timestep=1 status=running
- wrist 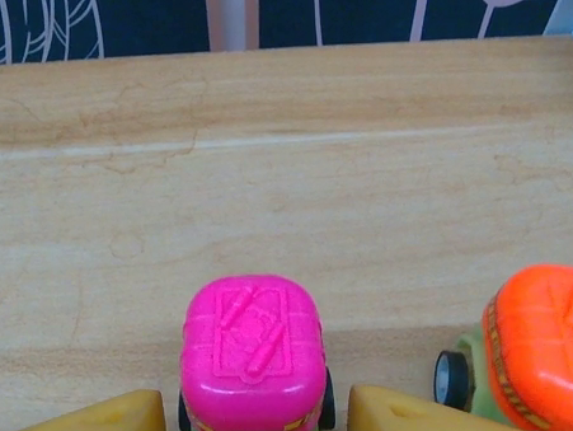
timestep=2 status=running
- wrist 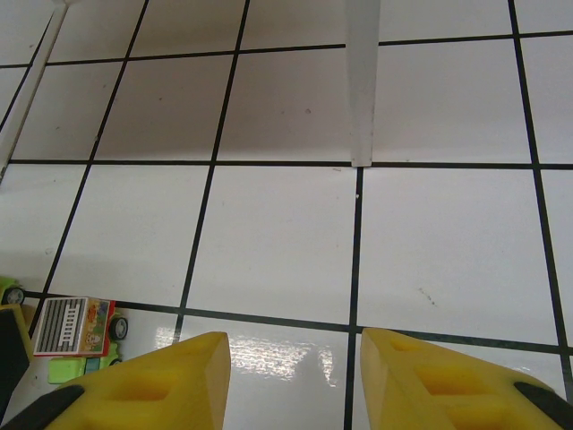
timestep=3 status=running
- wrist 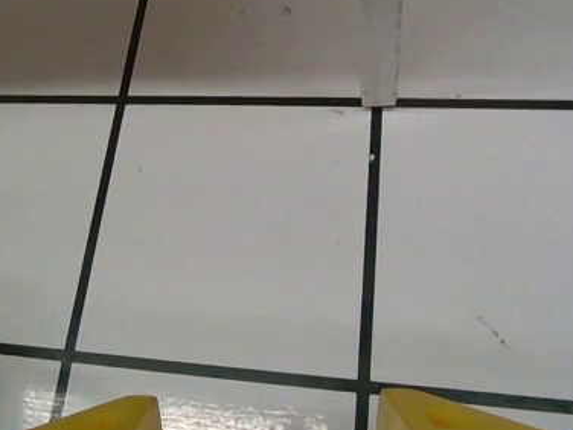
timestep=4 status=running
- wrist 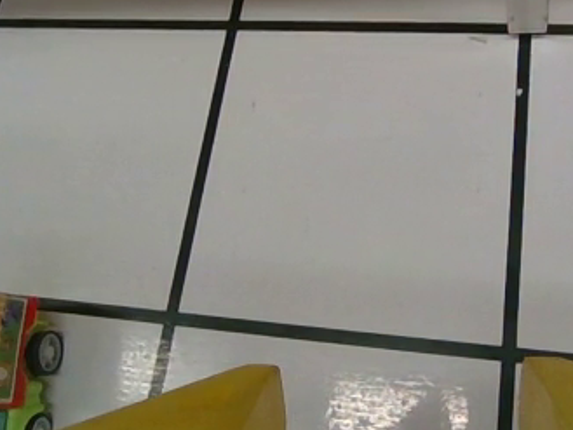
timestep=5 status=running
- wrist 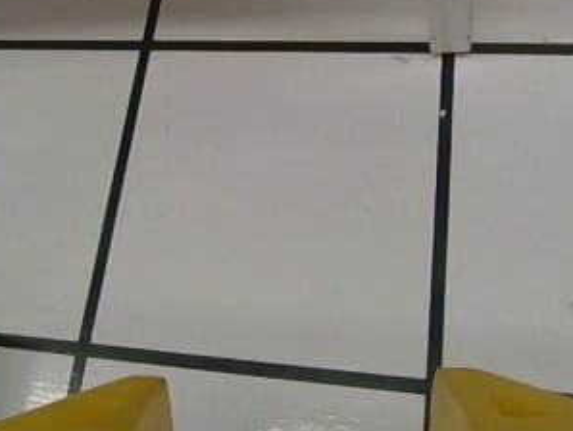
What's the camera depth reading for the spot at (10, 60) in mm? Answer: 261
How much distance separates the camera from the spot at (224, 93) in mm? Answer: 241
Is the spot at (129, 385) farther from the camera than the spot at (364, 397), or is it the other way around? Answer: spot at (364, 397)
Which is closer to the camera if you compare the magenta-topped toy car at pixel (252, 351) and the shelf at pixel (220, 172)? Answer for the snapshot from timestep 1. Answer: magenta-topped toy car
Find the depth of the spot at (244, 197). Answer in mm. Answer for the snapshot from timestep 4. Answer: 220
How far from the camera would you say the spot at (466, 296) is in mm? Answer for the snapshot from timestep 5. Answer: 208
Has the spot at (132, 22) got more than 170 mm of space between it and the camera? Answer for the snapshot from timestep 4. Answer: Yes.
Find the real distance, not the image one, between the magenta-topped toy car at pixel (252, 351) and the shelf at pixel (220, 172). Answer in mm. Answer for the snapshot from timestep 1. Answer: 83
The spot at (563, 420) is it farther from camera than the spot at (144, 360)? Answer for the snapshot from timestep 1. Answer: No.
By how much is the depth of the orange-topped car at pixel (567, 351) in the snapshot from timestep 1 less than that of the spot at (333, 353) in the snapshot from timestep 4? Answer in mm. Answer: 115
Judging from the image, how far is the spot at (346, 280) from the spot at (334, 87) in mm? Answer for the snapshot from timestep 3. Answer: 74
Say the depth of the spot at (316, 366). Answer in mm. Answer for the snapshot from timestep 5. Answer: 211
